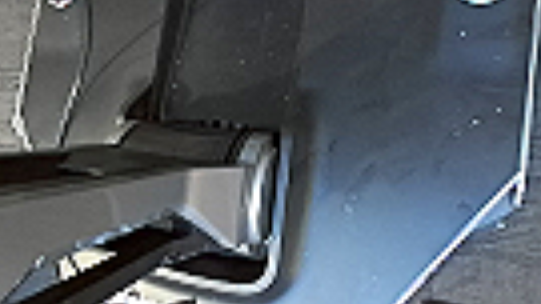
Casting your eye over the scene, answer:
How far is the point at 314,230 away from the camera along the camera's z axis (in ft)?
1.288

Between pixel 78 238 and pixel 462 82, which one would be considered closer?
pixel 78 238

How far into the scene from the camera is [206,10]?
0.488 metres

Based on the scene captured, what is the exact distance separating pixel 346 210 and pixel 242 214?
12.6cm

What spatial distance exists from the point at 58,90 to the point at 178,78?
0.184m

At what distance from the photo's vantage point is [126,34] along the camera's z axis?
47.4cm

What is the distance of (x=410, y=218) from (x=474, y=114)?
0.123 meters

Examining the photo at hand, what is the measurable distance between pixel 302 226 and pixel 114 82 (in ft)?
1.047

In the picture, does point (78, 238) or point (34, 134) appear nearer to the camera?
point (78, 238)

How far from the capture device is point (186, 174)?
245mm

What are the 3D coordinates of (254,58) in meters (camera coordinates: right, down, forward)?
(-0.021, -0.124, 0.457)

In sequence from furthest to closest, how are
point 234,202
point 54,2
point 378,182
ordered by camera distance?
point 54,2, point 378,182, point 234,202

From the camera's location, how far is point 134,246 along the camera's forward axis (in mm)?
242

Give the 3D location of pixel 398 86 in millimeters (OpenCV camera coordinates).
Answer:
(137, -71, 381)

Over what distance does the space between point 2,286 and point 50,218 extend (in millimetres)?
29

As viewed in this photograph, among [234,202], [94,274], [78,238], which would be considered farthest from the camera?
[234,202]

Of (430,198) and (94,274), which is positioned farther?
(430,198)

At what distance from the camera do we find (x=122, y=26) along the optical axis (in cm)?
47.7

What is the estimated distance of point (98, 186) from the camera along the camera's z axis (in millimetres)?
168

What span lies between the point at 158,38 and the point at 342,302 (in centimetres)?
39.7

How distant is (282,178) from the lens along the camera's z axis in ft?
1.211

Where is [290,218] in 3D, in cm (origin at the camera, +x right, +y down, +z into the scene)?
(2.2, 7.4, 39.6)

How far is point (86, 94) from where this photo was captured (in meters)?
0.484
